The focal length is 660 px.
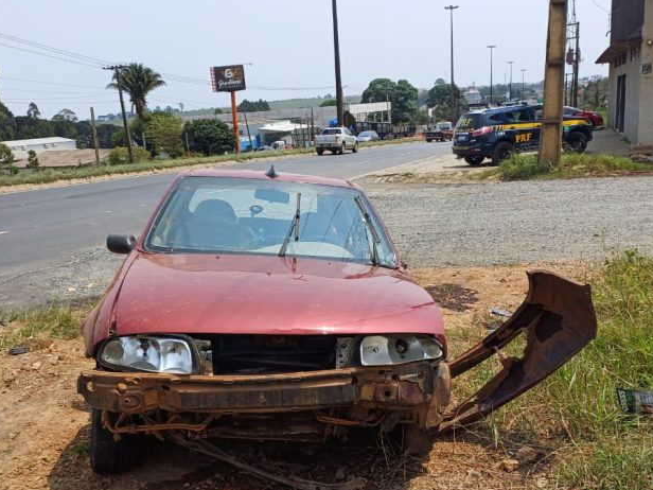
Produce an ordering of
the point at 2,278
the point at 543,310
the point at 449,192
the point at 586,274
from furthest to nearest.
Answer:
the point at 449,192, the point at 2,278, the point at 586,274, the point at 543,310

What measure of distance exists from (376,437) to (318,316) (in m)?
1.08

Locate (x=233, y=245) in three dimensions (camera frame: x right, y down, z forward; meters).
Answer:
(-0.55, 0.00, 3.89)

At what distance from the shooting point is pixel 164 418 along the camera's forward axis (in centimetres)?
286

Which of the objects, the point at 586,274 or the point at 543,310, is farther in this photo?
the point at 586,274

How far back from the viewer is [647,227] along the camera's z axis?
372 inches

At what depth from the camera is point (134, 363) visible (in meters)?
2.77

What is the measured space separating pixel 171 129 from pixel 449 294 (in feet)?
227

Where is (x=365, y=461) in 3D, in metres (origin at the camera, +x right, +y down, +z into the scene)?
(0.20, 1.12, 3.39)

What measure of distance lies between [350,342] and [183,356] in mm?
722

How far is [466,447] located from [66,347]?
331cm

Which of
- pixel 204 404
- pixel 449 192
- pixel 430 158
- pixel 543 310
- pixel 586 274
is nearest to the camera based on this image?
pixel 204 404

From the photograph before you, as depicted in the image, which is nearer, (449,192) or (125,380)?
(125,380)

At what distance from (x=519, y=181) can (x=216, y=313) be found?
1512 centimetres

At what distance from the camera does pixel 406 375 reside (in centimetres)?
285

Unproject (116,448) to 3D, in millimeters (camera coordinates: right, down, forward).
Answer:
(-1012, 976, 3084)

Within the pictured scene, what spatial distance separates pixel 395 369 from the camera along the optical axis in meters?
2.85

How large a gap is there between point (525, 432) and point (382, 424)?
3.48 ft

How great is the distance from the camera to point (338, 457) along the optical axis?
342cm

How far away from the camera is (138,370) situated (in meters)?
2.76

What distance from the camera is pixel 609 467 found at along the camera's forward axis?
307 centimetres

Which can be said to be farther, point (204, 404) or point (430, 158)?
point (430, 158)

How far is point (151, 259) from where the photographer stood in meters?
3.65
